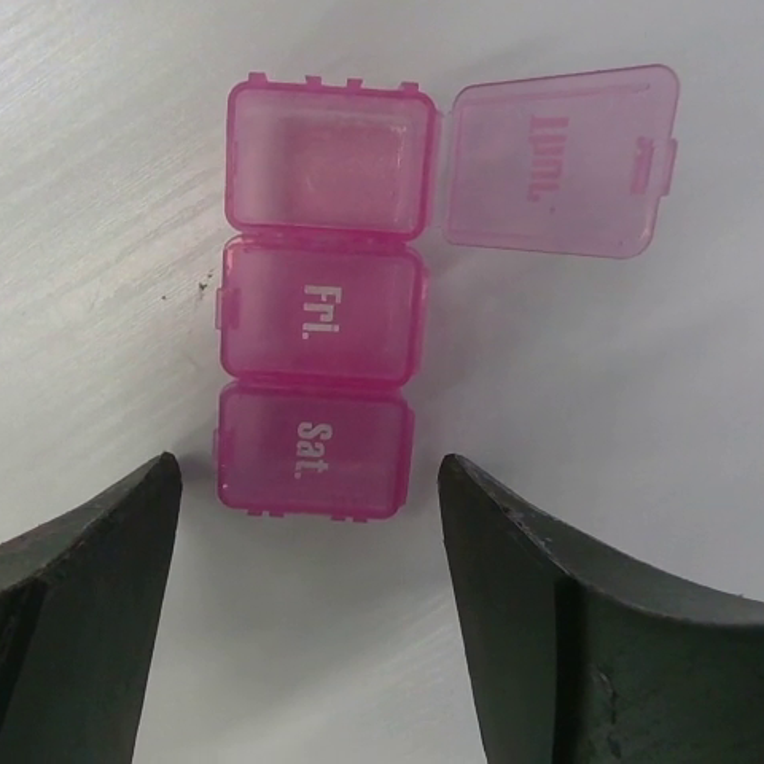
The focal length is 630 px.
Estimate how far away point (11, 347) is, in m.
0.143
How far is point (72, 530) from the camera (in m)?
0.097
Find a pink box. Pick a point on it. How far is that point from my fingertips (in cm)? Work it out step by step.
Where the fingertips would meet: at (310, 472), depth: about 14.9 cm
Pink box: at (300, 452), depth: about 12.6 cm
Forward = object depth - fingertip depth = 12.6 - 14.9 = -2.3 cm
Right of the fingertips: about -0.2 cm
Down from the fingertips: about -0.7 cm
Total distance = sqrt(forward^2 + right^2 + down^2) = sqrt((-2.3)^2 + (-0.2)^2 + (-0.7)^2) = 2.4 cm
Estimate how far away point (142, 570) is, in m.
0.117
